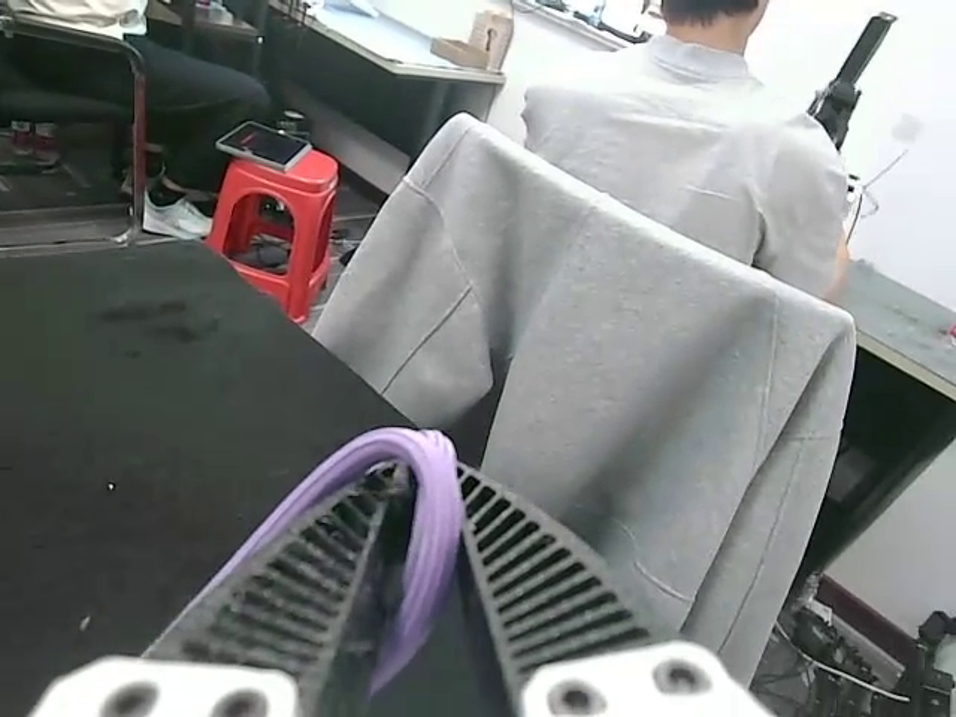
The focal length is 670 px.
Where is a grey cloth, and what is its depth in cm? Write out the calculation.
Location: (659, 387)
Edge pixels: (349, 266), (818, 509)
Apparent size = √((818 - 349)² + (509 - 266)²) = 528 px
Physical size ≈ 58.4 cm
Depth = focal length × physical size / apparent size = 670 × 58.4 / 528 = 74.1 cm
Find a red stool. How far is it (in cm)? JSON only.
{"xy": [303, 187], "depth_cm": 167.2}
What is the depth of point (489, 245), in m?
0.75
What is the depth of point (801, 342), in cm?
60.2
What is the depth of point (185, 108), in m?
1.72
